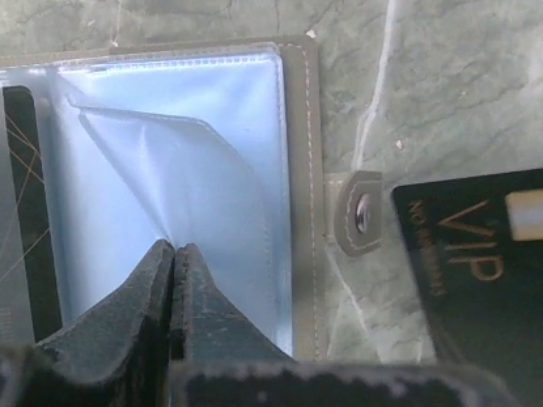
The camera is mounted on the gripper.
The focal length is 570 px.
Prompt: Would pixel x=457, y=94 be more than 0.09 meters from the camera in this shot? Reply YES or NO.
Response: YES

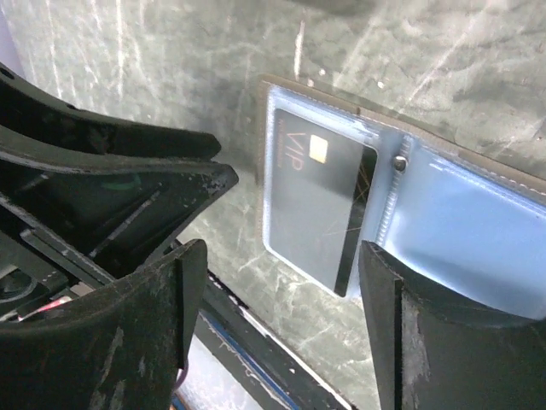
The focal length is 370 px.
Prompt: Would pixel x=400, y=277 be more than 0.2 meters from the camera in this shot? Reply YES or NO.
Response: NO

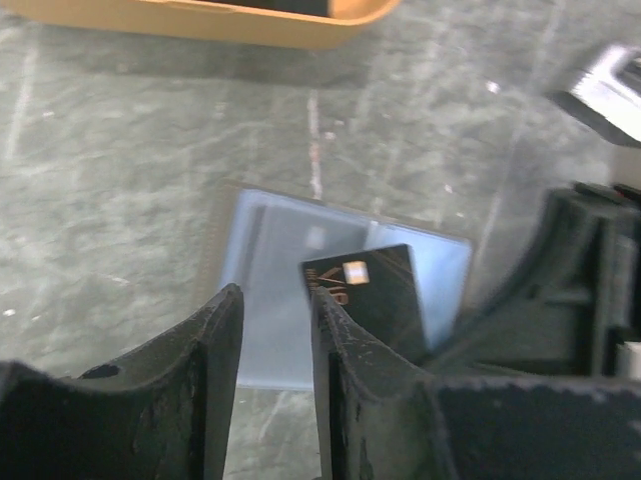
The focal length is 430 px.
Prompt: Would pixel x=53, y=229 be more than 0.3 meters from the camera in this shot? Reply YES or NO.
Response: NO

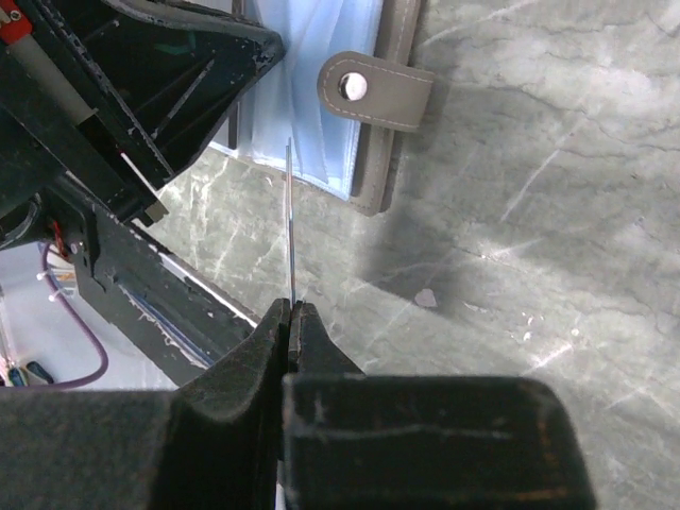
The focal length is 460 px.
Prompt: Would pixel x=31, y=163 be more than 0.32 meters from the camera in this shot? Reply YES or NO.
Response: NO

